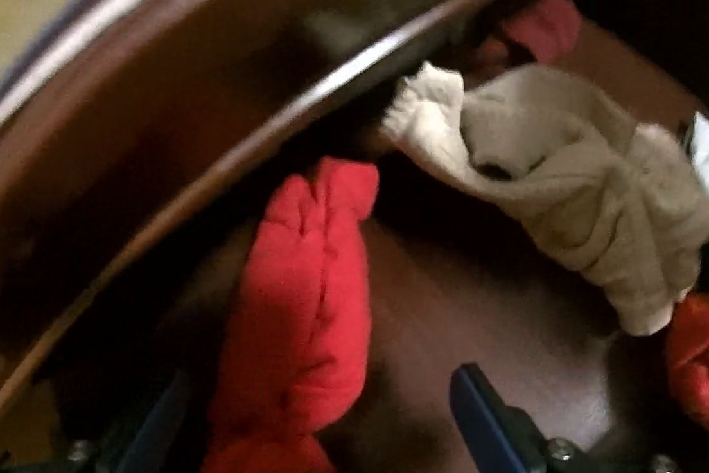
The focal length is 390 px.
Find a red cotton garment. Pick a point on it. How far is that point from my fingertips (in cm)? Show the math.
Where the fingertips would meet: at (320, 366), depth ~ 13.1 cm
Red cotton garment: at (292, 360), depth ~ 15.0 cm
Forward = object depth - fingertip depth = 15.0 - 13.1 = 1.9 cm
Right of the fingertips ~ -1.1 cm
Down from the fingertips ~ 0.3 cm
Straight-line distance = sqrt(forward**2 + right**2 + down**2) = sqrt(1.9**2 + (-1.1)**2 + 0.3**2) = 2.2 cm
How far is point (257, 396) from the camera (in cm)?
14.9
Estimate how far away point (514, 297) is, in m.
0.165
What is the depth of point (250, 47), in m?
0.078
